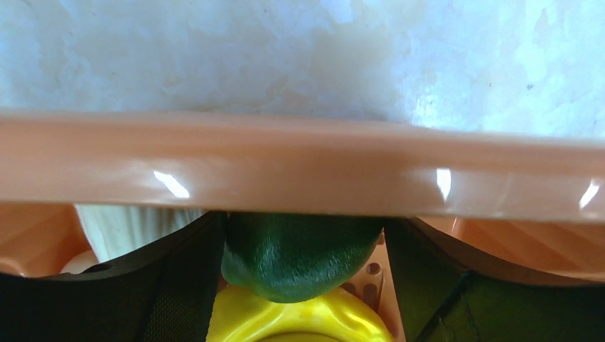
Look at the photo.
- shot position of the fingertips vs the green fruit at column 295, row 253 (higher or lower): higher
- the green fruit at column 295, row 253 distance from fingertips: 1.1 inches
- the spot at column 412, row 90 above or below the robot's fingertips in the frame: above
